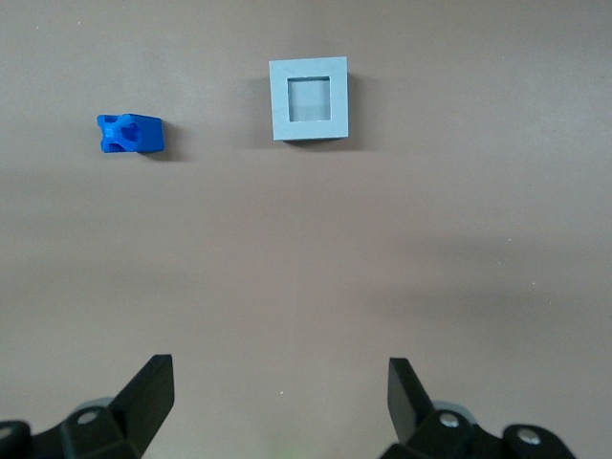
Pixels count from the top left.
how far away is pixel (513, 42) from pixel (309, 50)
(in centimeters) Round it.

~27 cm.

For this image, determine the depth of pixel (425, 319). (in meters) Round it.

~0.56 m.

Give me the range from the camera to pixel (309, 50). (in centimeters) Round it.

~49 cm.

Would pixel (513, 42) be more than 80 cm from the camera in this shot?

No.

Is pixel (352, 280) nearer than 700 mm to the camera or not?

Yes.

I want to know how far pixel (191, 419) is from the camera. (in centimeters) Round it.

~62 cm.

